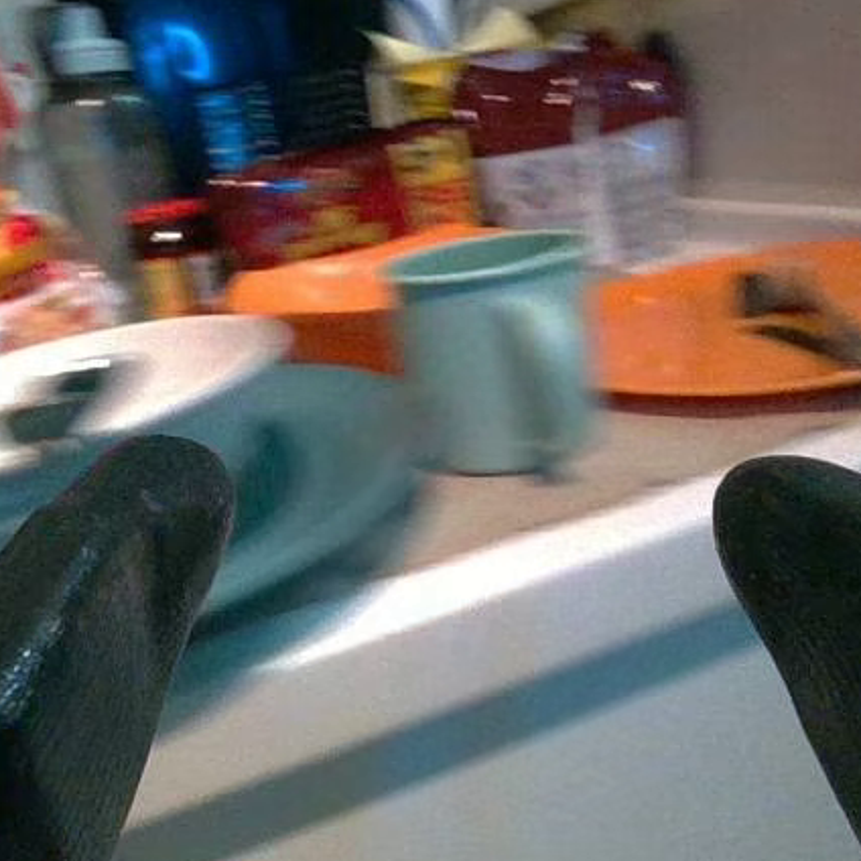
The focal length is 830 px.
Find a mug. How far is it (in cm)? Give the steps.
Pixel: (496, 348)
Endpoints: (400, 363), (591, 351)
Size in pixels = √((591 - 400)² + (363 - 351)²) = 191 px
True size ≈ 7.1 cm
Distance = focal length × true size / size in pixels = 830 × 7.1 / 191 = 30.9 cm
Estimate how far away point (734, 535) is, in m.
0.099
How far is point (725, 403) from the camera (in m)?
0.335
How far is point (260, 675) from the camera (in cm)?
22.3
